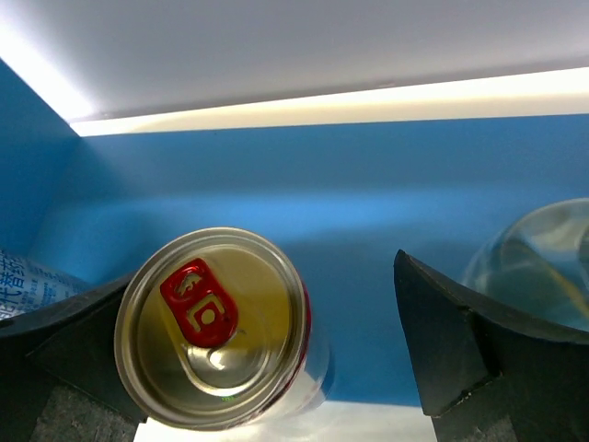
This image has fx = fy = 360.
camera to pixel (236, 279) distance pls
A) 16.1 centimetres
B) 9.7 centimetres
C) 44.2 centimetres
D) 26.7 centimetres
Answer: B
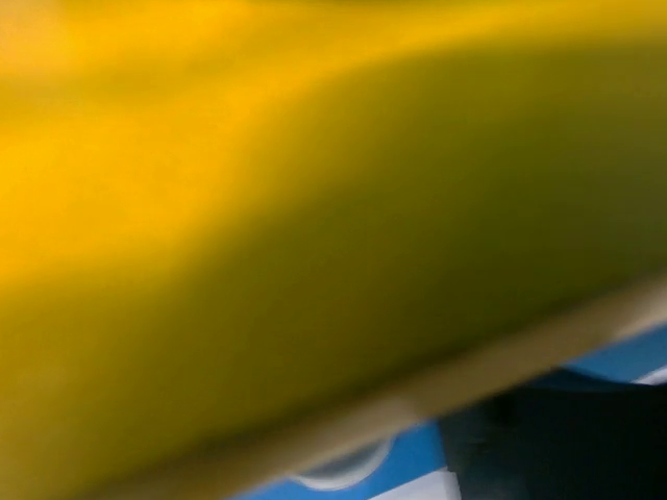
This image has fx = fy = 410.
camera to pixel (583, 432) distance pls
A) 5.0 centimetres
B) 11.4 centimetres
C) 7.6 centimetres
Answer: A
